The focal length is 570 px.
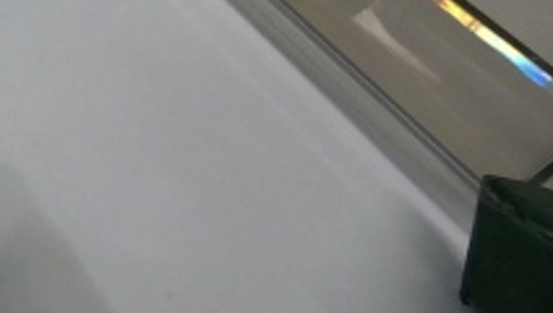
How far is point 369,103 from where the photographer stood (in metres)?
0.124

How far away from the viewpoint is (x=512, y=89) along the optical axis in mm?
98

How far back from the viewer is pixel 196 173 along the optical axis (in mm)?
109

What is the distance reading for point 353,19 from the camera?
0.421ft

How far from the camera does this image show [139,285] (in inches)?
3.81

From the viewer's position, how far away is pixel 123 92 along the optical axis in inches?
4.54

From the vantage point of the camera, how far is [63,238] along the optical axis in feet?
0.322

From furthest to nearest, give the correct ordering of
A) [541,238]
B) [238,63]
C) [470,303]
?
[238,63] → [470,303] → [541,238]

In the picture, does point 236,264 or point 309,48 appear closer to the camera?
point 236,264

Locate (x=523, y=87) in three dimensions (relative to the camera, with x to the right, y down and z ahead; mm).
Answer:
(37, -11, 96)

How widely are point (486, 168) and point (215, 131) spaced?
5.1cm

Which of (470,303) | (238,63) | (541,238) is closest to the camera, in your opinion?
(541,238)

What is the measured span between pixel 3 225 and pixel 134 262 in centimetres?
2.5

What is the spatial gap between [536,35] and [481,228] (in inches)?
2.76

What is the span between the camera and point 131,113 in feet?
0.371

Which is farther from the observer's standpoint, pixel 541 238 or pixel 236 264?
pixel 236 264

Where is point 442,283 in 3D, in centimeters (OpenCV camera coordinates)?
(2.9, 2.3, 10.8)

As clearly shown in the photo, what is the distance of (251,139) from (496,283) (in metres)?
0.051

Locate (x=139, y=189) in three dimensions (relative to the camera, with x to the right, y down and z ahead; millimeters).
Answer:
(-26, 6, 105)

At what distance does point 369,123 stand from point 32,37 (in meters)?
0.074

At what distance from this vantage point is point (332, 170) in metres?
0.115
